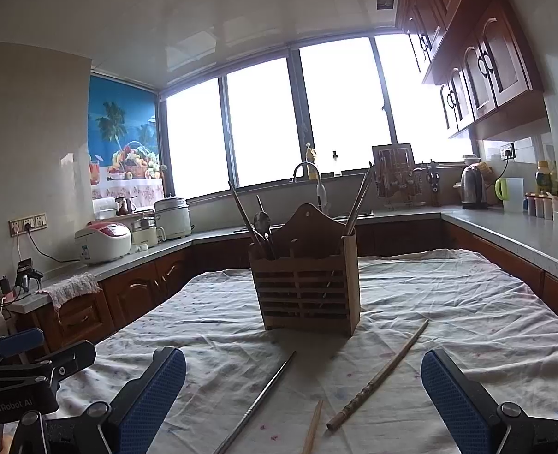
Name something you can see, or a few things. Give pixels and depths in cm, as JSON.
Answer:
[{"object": "dark wooden chopstick", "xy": [379, 377], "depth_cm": 25.3}, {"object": "metal chopstick", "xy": [245, 419], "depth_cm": 22.3}, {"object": "wooden utensil holder", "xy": [307, 287], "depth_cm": 38.5}]

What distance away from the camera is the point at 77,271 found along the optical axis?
3.766ft

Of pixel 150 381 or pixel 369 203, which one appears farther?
pixel 369 203

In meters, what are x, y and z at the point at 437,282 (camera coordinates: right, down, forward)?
(0.311, 0.102, 0.489)

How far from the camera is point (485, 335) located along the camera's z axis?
272 millimetres

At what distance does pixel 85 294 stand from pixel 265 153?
1755mm

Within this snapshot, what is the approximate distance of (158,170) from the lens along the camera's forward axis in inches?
96.89

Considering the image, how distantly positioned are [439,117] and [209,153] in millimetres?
1918

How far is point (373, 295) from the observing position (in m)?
0.491

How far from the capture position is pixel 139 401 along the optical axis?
6.8 cm

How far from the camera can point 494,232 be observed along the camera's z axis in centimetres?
62.1

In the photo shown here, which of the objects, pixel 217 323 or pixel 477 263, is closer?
pixel 217 323

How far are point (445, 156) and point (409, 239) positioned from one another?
990 mm

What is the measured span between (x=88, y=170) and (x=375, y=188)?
1945mm

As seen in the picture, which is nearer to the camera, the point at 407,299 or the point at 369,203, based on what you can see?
the point at 407,299

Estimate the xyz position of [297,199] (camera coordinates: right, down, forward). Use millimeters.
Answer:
(133, -203, 2052)

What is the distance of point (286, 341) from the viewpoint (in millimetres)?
381

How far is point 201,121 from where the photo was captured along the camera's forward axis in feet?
7.971
